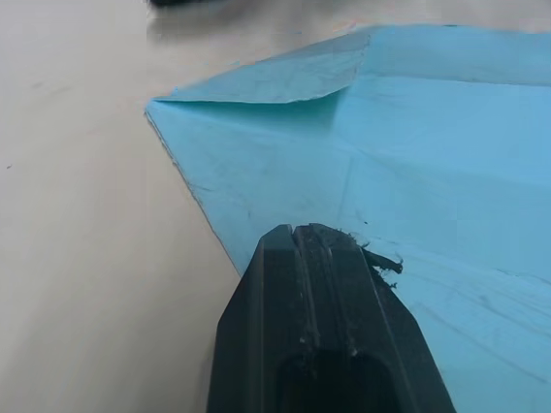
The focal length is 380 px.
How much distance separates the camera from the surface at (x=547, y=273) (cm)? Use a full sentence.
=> As far as I can tell, the surface at (x=547, y=273) is 8.8 cm from the camera.
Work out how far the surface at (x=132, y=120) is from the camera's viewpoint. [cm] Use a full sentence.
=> The surface at (x=132, y=120) sits 13.0 cm from the camera.
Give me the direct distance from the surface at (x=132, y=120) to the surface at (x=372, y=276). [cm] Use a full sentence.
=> As the crow flies, the surface at (x=132, y=120) to the surface at (x=372, y=276) is 10.0 cm.
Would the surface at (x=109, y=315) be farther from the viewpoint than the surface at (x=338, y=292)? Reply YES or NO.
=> YES
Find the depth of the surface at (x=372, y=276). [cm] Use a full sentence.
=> The distance between the camera and the surface at (x=372, y=276) comes out to 6.8 cm.
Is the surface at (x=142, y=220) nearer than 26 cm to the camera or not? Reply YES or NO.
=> YES
